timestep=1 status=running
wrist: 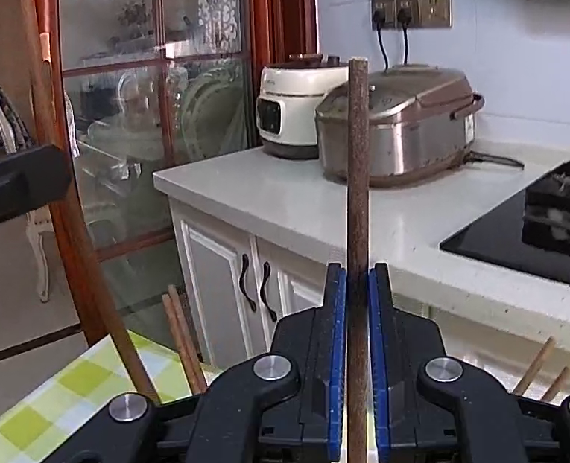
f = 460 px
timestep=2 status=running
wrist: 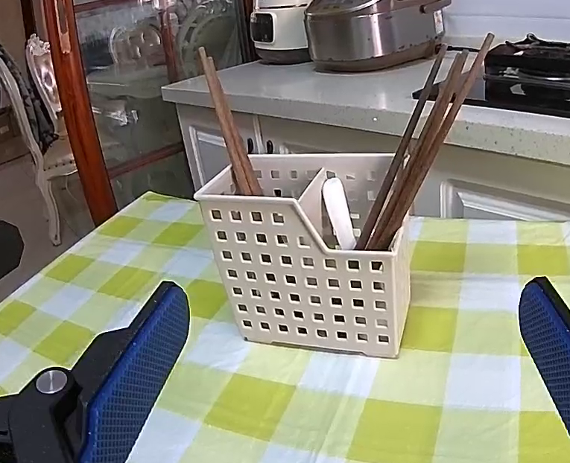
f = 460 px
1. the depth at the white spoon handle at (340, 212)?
Looks like 36.1 centimetres.
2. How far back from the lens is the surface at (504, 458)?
25.3 centimetres, roughly.
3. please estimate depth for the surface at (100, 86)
Approximately 123.2 centimetres.
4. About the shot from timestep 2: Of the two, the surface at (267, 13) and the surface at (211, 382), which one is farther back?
It's the surface at (267, 13).
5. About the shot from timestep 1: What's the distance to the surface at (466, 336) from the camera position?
54.1 centimetres or so.
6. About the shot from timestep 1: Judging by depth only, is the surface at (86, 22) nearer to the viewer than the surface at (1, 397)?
yes
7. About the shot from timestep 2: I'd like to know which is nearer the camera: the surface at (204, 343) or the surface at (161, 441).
The surface at (161, 441) sits closer.
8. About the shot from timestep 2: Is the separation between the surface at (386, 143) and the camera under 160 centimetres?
yes
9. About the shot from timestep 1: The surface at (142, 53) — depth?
Its depth is about 117.0 centimetres.
